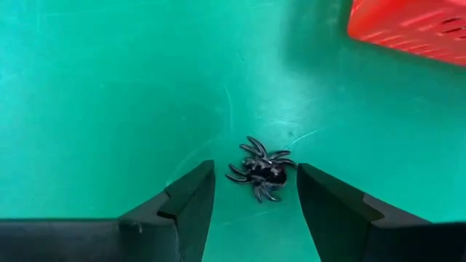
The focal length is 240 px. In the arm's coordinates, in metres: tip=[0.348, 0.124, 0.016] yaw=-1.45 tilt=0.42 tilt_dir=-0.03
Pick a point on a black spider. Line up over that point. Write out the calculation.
Black spider: pixel (260, 172)
Where the gripper would land: (259, 172)
Offset right in the image: about 0.000 m
Offset up in the image: about 0.000 m
Image right, in the arm's axes = (cos(yaw), sin(yaw)) = (cos(-1.45), sin(-1.45)) = (0.121, -0.993)
Image up, in the arm's axes = (-sin(yaw), cos(yaw)) = (0.993, 0.121)
Move = offset right * image right + offset up * image up = 0.000 * (0.121, -0.993) + 0.000 * (0.993, 0.121) = (0.000, 0.000) m
New position = tip + move = (0.348, 0.124) + (0.000, 0.000) = (0.348, 0.124) m
Length of the move = sqrt(0.000^2 + 0.000^2) = 0.000 m
Lined up already (within 0.02 m)? 0.000 < 0.02, so yes
